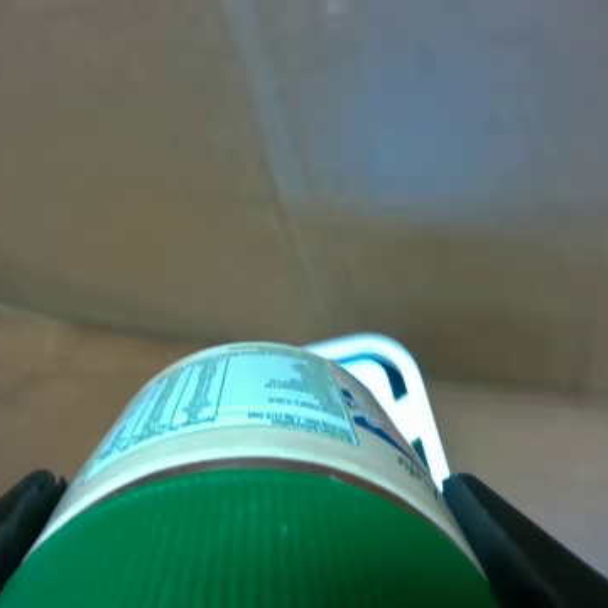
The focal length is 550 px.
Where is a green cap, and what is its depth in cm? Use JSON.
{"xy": [230, 537], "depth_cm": 5.9}
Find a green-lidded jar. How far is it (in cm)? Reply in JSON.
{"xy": [252, 499], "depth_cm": 6.3}
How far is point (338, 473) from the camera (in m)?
0.07
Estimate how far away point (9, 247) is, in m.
0.41
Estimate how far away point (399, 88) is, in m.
0.20
